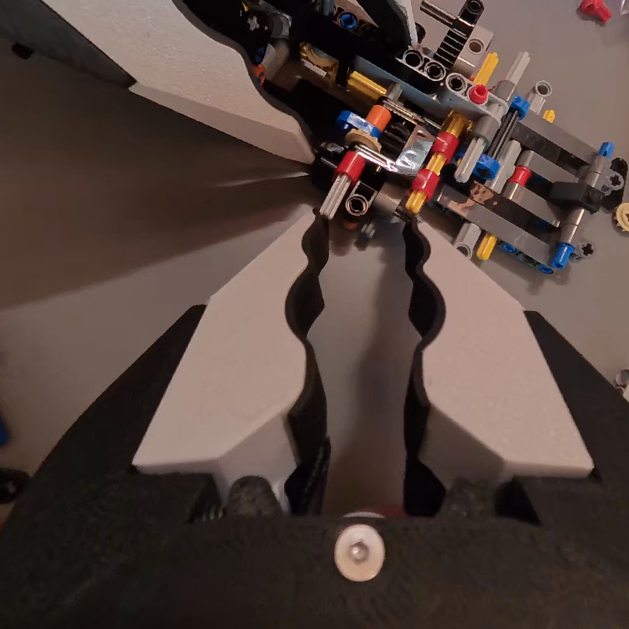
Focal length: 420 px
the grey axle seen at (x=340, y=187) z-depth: 131 millimetres.
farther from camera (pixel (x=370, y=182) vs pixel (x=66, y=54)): Pixel (x=370, y=182).
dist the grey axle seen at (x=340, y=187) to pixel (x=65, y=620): 112 millimetres.
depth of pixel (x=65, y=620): 52 millimetres.
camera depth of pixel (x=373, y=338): 149 millimetres.
